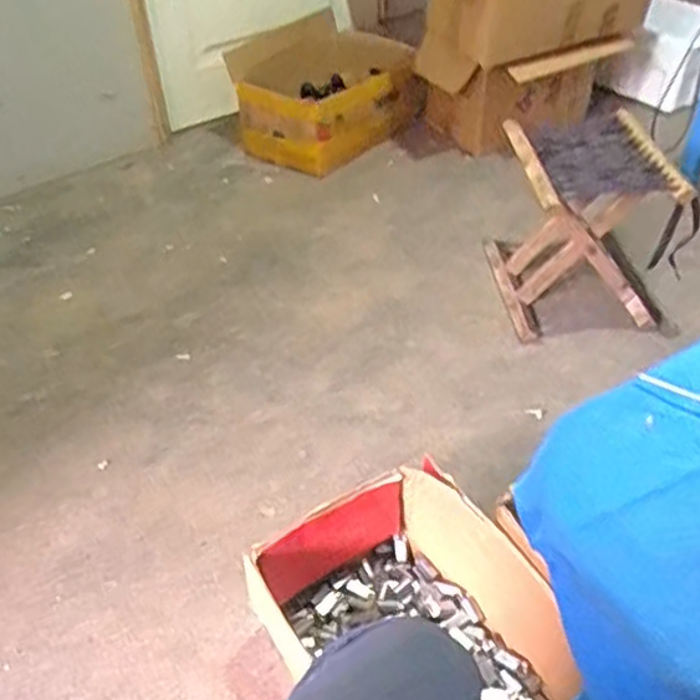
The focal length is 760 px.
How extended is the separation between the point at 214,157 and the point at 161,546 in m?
1.32

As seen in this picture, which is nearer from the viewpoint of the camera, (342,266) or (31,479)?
(31,479)

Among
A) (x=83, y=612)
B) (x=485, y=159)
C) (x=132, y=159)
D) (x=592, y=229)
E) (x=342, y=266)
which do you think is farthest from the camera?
(x=132, y=159)

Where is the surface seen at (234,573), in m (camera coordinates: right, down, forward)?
(-0.177, 0.343, 1.131)

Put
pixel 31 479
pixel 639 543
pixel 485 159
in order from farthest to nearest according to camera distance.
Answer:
pixel 485 159 → pixel 31 479 → pixel 639 543

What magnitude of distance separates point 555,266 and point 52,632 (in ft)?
3.75

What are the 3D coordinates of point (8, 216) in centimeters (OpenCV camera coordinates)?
(-92.1, -35.8, 201.7)

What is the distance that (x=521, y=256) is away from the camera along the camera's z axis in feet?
5.55

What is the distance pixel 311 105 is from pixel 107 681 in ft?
5.20

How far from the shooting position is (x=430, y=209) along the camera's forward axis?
6.499 ft

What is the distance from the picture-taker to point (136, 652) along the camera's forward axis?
41.24 inches

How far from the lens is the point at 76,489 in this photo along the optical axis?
4.169ft

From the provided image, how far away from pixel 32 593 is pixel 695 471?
1.00 meters

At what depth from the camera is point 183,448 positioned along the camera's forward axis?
52.89 inches

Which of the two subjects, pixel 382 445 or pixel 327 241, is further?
pixel 327 241

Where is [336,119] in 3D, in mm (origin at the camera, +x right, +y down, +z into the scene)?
(-38, -601, 2033)

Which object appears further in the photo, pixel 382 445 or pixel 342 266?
pixel 342 266

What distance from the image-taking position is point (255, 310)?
1.62m

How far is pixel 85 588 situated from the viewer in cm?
112.7

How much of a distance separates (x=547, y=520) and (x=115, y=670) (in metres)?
0.81

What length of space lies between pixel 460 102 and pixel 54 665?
63.66 inches

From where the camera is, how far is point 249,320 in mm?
1595

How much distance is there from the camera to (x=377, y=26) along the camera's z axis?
96.47 inches
